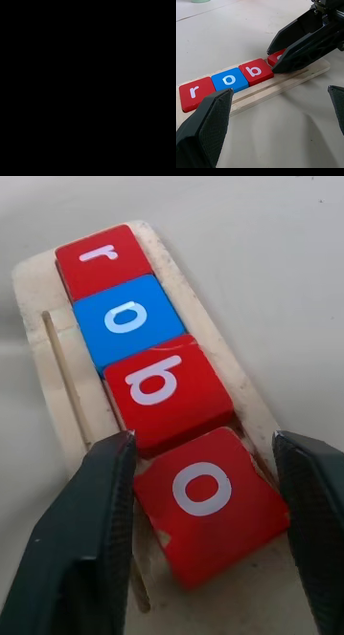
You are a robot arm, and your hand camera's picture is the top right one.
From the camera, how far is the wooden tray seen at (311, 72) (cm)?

Depth: 15.0 cm.

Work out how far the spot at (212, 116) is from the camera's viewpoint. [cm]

Its depth is about 6.9 cm.

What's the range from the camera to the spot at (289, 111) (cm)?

Its depth is about 12.2 cm.

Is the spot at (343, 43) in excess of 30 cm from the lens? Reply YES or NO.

NO

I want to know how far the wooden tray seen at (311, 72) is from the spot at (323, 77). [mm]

Roughly 15 mm.

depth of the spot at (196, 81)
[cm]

It's about 14.3 cm away.

